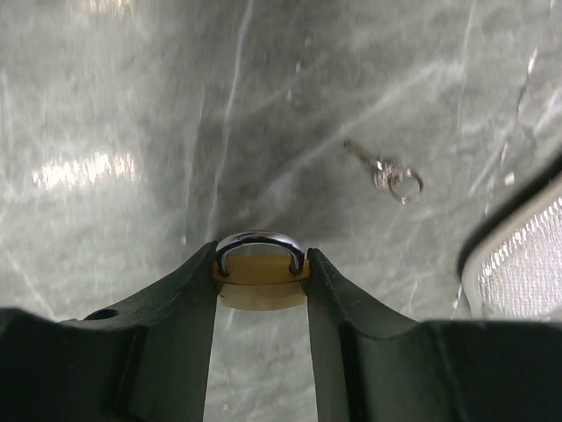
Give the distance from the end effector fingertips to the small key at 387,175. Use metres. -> 0.066 m
